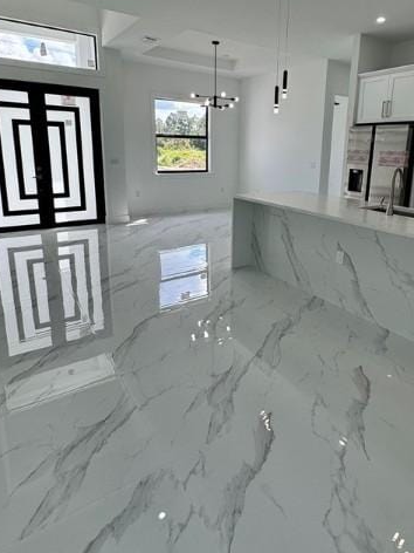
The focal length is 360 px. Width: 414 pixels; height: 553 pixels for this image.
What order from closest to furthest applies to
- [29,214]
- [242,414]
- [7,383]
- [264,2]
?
[242,414] → [7,383] → [264,2] → [29,214]

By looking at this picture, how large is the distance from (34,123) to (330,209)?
502cm

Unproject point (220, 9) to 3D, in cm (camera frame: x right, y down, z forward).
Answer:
(15, -300, 364)

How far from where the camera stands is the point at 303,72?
5.99 metres

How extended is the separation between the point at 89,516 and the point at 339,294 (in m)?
2.40

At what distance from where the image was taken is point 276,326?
2.93 metres

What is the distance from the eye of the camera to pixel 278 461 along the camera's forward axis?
178 cm

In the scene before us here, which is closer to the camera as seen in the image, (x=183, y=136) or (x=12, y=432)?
(x=12, y=432)

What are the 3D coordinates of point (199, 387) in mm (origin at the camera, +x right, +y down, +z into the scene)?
(-27, 635, 2289)

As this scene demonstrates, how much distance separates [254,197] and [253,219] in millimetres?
515

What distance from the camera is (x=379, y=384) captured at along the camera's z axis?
2.24 m

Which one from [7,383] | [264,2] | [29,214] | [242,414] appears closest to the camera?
[242,414]

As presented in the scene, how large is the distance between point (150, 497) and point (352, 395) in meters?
1.22

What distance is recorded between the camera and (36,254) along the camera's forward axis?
5.00 m

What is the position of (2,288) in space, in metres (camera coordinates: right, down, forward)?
(-2.02, 0.07, 3.92)

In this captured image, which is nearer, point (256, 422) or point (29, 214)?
point (256, 422)

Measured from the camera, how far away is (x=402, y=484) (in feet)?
5.36

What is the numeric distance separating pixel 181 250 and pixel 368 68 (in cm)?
356

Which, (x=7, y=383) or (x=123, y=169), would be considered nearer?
(x=7, y=383)

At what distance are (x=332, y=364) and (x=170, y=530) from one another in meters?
1.38

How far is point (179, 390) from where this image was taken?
7.46 feet

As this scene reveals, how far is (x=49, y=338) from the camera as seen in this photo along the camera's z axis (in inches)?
117

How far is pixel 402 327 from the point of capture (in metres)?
2.74
